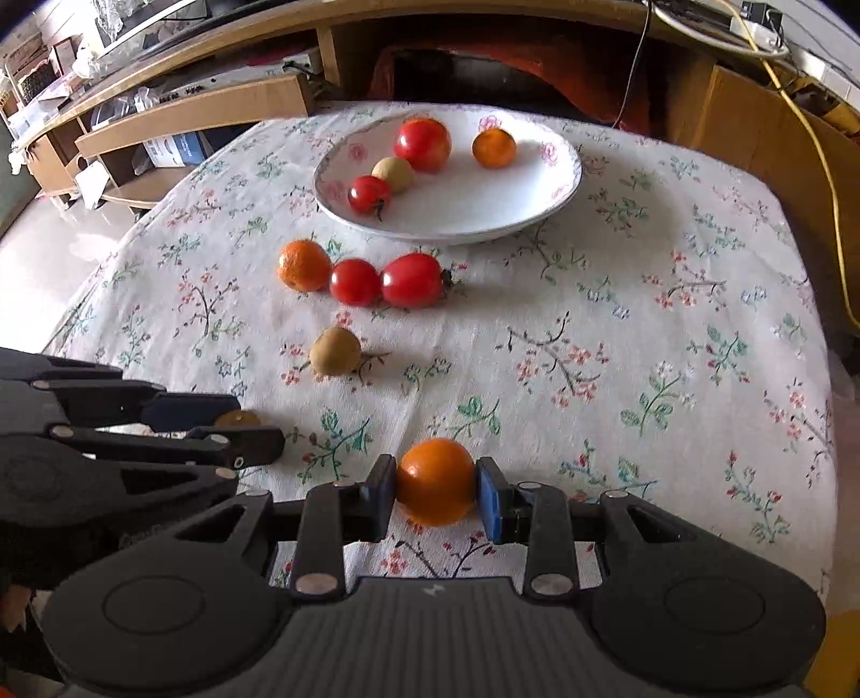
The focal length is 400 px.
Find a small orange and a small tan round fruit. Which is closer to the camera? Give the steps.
Small orange: pixel (437, 471), depth ~ 13.3 cm
Small tan round fruit: pixel (336, 355), depth ~ 19.3 cm
Comparison: 13.3 < 19.3
Closer: small orange
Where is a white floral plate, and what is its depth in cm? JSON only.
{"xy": [470, 202], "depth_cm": 25.8}
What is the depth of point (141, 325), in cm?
23.3
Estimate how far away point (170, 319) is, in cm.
23.5
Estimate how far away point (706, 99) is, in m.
0.247
